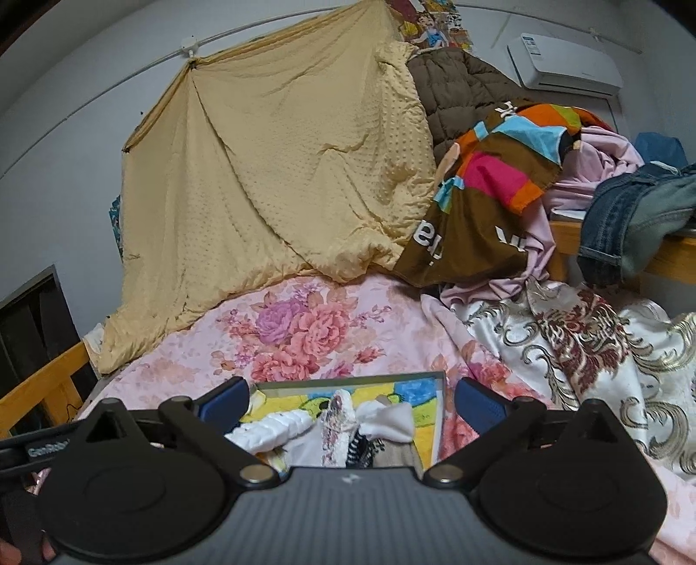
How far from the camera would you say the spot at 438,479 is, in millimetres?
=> It's 54 mm away.
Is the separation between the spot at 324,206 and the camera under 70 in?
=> Yes
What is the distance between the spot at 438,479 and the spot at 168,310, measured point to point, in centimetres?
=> Best guess: 95.6 cm.
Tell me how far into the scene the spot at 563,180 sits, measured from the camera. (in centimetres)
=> 46.9 cm or so.
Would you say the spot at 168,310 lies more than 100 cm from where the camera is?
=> No
